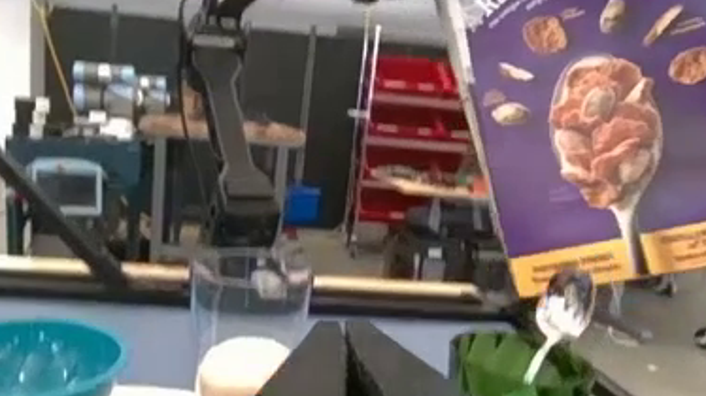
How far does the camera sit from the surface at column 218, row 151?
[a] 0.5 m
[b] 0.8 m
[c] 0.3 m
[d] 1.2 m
b
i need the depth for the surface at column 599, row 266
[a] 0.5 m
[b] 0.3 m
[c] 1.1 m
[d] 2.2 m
a
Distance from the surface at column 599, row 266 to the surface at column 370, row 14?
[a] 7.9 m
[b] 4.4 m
b
